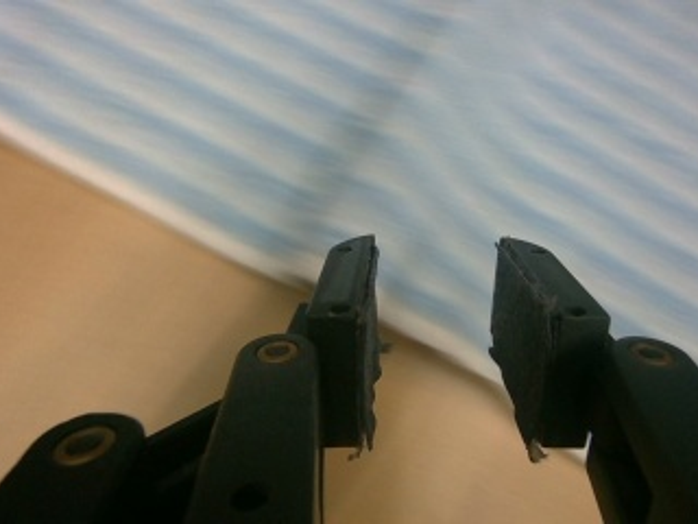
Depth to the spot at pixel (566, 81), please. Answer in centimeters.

Around 19.1 cm.

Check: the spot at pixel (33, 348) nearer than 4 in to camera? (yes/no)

No.

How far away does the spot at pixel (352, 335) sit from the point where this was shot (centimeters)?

Around 7.7 cm.

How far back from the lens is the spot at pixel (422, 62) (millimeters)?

Around 193 mm.

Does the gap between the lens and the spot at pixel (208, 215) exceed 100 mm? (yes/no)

Yes.

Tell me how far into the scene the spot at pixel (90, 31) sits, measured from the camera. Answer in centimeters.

Around 19.8 cm.

